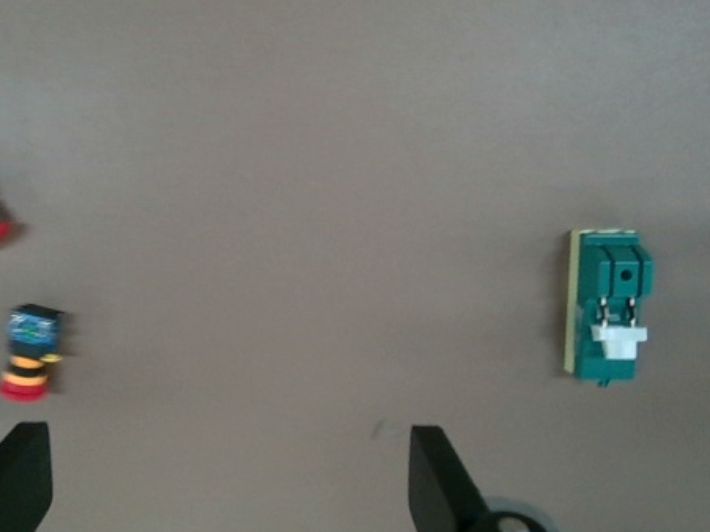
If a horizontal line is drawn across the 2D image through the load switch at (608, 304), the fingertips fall below it.
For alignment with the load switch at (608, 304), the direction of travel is right.
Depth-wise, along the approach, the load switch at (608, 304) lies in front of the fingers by 313 millimeters.
